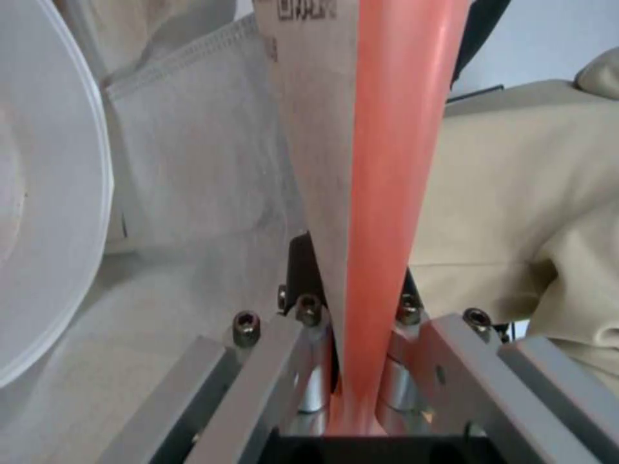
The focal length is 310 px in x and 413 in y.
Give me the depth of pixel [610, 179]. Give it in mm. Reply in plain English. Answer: Pixel [610, 179] is at a depth of 513 millimetres.
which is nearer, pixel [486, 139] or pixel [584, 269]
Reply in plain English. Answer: Between pixel [486, 139] and pixel [584, 269], the one closer to the camera is pixel [584, 269].
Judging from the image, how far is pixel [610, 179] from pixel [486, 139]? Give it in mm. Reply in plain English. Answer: The estimated distance from pixel [486, 139] to pixel [610, 179] is 194 millimetres.
